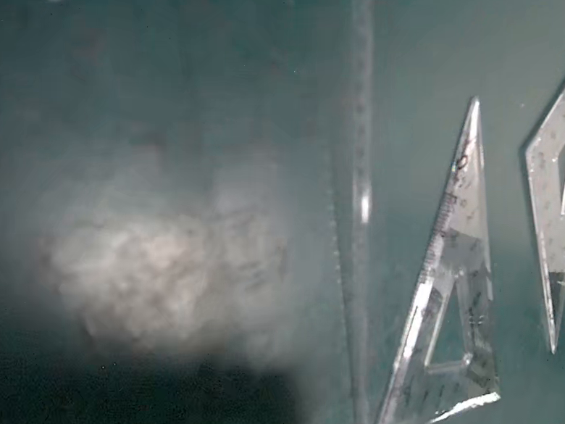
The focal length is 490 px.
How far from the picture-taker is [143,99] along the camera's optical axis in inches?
2.50

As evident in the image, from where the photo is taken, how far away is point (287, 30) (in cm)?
7.4

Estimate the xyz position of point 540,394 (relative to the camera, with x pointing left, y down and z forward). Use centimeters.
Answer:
(-12.1, 8.0, 21.5)

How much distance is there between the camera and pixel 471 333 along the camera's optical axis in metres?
0.145

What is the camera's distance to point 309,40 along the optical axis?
0.254 ft

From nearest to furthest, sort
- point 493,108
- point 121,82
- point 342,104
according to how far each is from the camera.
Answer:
point 121,82
point 342,104
point 493,108

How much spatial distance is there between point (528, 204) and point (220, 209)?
119 mm

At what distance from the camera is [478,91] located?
0.378 ft

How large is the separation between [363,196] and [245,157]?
0.098 feet

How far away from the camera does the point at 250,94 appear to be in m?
0.073

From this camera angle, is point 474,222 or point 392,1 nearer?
point 392,1

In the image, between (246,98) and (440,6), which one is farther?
(440,6)

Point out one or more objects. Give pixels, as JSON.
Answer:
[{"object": "clear straight ruler", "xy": [358, 148]}]

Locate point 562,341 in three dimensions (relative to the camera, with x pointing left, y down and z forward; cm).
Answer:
(-13.7, 5.9, 22.2)

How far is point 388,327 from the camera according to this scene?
0.113 metres

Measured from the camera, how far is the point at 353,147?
3.57 inches

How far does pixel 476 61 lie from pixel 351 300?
6.1 cm
